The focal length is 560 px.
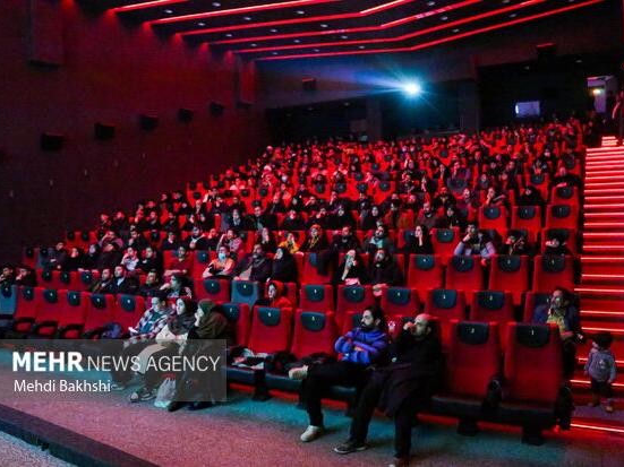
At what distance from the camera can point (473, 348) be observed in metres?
3.39

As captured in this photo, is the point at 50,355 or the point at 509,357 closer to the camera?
the point at 509,357

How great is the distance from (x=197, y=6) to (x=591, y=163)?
293 inches

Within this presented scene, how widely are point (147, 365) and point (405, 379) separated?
201 cm

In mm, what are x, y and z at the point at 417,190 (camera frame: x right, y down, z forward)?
(1523, -622, 8058)

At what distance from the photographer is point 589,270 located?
5216 mm

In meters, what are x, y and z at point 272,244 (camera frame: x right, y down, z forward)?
(-0.47, 0.14, 6.70)

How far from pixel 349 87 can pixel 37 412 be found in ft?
41.2

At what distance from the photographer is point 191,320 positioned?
449 centimetres

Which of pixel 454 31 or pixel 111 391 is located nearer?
pixel 111 391

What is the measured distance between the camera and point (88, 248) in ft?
28.4

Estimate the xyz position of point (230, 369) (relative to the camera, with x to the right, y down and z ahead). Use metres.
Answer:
(-0.57, 0.96, 3.95)

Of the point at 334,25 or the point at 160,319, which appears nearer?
the point at 160,319

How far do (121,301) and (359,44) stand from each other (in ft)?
33.6

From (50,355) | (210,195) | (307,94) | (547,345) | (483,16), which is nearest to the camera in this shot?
(547,345)

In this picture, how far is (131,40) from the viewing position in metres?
11.0

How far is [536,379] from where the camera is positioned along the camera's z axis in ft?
10.5

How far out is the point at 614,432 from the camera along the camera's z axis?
122 inches

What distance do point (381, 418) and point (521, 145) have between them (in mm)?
7811

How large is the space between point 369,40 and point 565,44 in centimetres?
447

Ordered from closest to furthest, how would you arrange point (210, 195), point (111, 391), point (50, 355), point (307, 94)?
point (111, 391)
point (50, 355)
point (210, 195)
point (307, 94)

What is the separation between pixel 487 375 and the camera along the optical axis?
3.31 meters

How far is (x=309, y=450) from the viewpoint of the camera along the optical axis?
10.3 ft
